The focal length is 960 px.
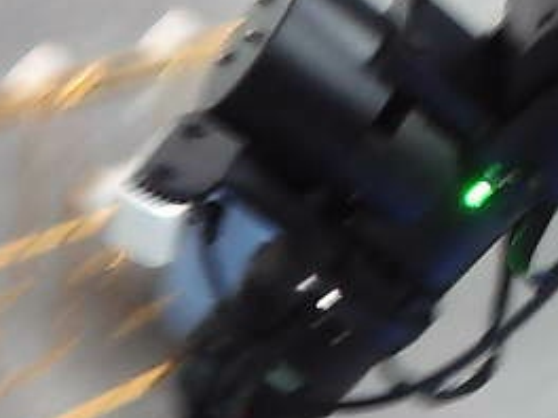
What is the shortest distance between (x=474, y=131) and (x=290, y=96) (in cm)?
6.0

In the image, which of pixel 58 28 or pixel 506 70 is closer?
pixel 506 70

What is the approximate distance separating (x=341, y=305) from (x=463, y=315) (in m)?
0.32

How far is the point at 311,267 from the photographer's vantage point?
32.4 centimetres

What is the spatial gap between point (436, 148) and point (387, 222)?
0.03 meters

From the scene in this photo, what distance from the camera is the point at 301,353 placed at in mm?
337

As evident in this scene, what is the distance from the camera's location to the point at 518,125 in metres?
0.30

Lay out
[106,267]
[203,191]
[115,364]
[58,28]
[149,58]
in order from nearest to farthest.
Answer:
1. [203,191]
2. [149,58]
3. [115,364]
4. [106,267]
5. [58,28]

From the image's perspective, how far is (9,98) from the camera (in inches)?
17.48

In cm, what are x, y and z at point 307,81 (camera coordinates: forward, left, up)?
(29.6, -0.9, 3.9)

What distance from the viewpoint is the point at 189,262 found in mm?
526

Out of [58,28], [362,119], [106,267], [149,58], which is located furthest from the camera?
[58,28]

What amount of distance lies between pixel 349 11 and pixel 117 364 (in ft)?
1.05

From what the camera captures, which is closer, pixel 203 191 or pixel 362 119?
pixel 362 119

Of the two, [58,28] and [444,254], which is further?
[58,28]

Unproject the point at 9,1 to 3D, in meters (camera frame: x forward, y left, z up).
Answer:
(0.799, 0.215, 0.166)

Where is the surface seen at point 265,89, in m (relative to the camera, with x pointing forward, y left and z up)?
(0.300, 0.004, 0.037)

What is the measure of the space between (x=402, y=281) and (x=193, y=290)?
0.23 m

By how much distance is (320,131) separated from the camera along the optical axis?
302 mm

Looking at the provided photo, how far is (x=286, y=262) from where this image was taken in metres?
0.33

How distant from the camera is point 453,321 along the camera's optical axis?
0.62m

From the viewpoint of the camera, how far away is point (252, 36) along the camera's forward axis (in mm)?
312

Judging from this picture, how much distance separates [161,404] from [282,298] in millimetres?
235
